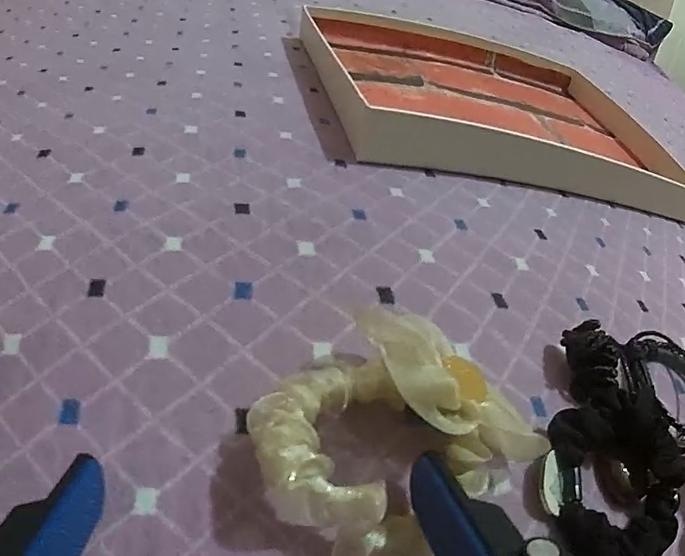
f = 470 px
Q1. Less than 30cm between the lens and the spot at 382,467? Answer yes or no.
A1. Yes

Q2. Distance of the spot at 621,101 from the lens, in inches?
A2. 23.0in

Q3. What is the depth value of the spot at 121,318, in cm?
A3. 14.6cm

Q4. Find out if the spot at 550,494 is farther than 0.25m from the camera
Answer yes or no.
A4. No

